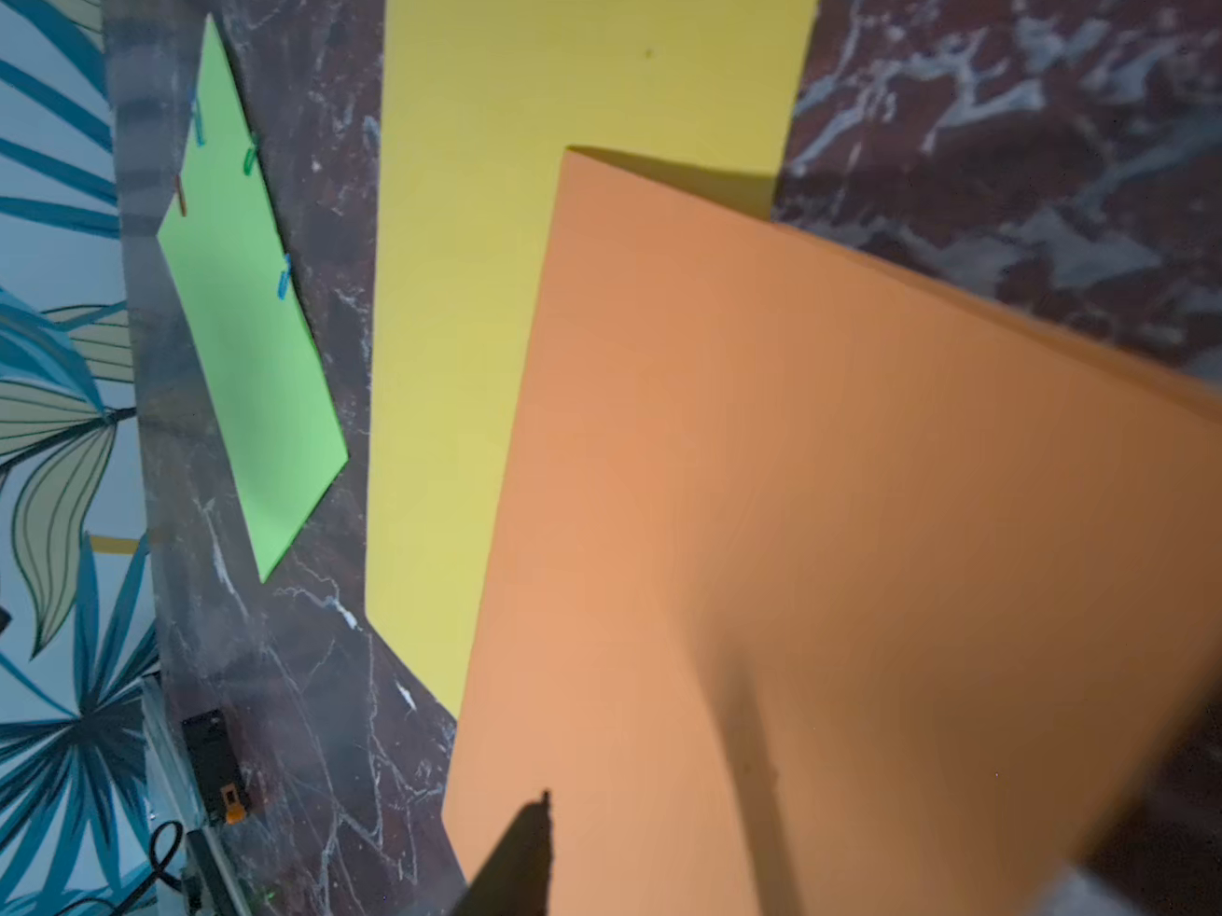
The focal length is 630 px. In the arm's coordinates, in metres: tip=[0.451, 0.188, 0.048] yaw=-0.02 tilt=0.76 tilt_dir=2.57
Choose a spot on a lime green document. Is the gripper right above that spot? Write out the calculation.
Lime green document: pixel (220, 234)
Going straight down, the gripper lands at: (795, 745)
Offset right in the picture ≈ -0.328 m
Offset up in the picture ≈ 0.139 m
Picture right, in the arm's axes = (cos(yaw), sin(yaw)) = (cos(-0.02), sin(-0.02)) = (1.000, -0.020)
Picture up, in the arm's axes = (-sin(yaw), cos(yaw)) = (0.020, 1.000)
Move = offset right × picture right + offset up × picture up = -0.328 × (1.000, -0.020) + 0.139 × (0.020, 1.000) = (-0.325, 0.146) m
New position = tip + move = (0.451, 0.188) + (-0.325, 0.146) = (0.126, 0.334) m
Length of the move = √((-0.325)² + 0.146²) = 0.356 m
Lined up (within 0.02 m)? 0.356 ≥ 0.02, so no
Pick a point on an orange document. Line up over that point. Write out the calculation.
Orange document: pixel (897, 552)
Going straight down, the gripper lands at: (795, 745)
Offset right in the picture ≈ 0.019 m
Offset up in the picture ≈ 0.038 m
Picture right, in the arm's axes = (cos(yaw), sin(yaw)) = (cos(-0.02), sin(-0.02)) = (1.000, -0.020)
Picture up, in the arm's axes = (-sin(yaw), cos(yaw)) = (0.020, 1.000)
Move = offset right × picture right + offset up × picture up = 0.019 × (1.000, -0.020) + 0.038 × (0.020, 1.000) = (0.020, 0.038) m
New position = tip + move = (0.451, 0.188) + (0.020, 0.038) = (0.471, 0.226) m
Length of the move = √(0.020² + 0.038²) = 0.043 m
Already lined up (within 0.02 m)? 0.043 ≥ 0.02, so no
